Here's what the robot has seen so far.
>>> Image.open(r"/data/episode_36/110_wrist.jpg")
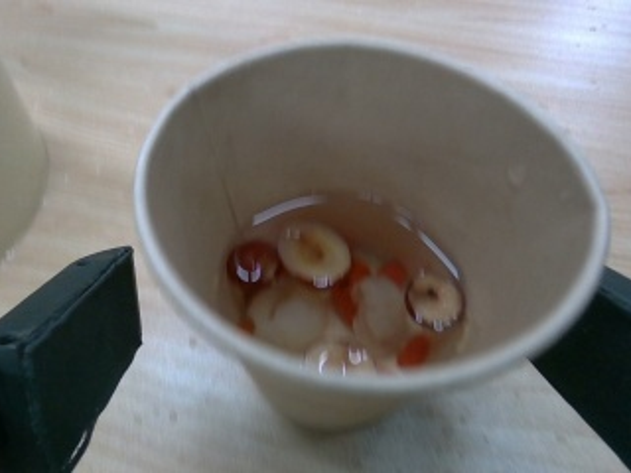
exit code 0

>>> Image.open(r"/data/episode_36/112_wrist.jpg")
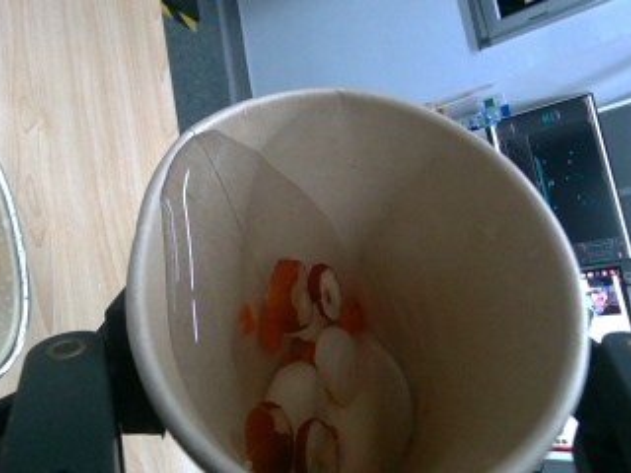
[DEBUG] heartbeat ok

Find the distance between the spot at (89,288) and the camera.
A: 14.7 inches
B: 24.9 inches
A

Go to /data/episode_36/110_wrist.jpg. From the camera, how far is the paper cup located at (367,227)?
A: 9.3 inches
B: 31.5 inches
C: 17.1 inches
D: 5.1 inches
D

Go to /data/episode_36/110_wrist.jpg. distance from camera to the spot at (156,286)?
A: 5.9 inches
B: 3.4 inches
A

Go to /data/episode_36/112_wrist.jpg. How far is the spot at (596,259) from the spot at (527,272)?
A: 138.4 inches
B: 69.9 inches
B

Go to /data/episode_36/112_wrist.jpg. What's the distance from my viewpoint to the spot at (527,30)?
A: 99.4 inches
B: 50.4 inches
B

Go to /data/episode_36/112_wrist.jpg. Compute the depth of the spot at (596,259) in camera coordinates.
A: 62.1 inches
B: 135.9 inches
A

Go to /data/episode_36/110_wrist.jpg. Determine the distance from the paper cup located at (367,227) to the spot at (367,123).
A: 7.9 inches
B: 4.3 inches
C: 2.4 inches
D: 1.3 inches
D

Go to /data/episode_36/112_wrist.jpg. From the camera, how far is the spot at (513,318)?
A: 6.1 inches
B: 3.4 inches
B

